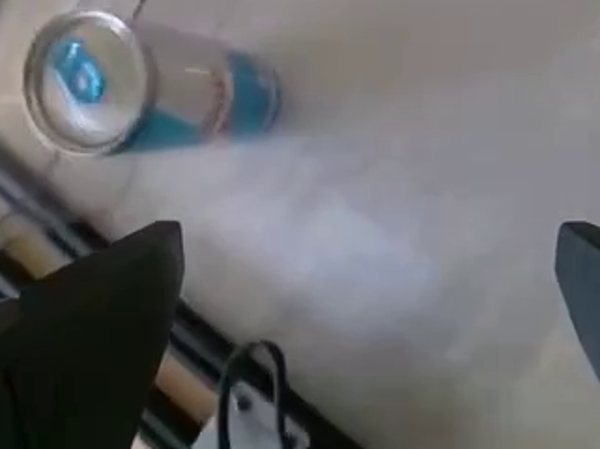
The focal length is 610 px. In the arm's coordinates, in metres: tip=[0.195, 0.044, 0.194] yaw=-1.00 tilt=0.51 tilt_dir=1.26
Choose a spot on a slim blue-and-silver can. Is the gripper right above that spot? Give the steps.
Slim blue-and-silver can: pixel (142, 94)
Where the gripper would land: (482, 200)
Error right in the picture ≈ -0.101 m
Error up in the picture ≈ 0.040 m
Picture right, in the arm's axes = (cos(yaw), sin(yaw)) = (cos(-1.00), sin(-1.00)) = (0.540, -0.841)
Picture up, in the arm's axes = (-sin(yaw), cos(yaw)) = (0.841, 0.540)
Move = error right · picture right + error up · picture up = -0.101 · (0.540, -0.841) + 0.040 · (0.841, 0.540) = (-0.021, 0.107) m
New position = tip + move = (0.195, 0.044) + (-0.021, 0.107) = (0.174, 0.151) m
Length of the move = √((-0.021)² + 0.107²) = 0.109 m
Lined up (within 0.02 m)? 0.109 ≥ 0.02, so no
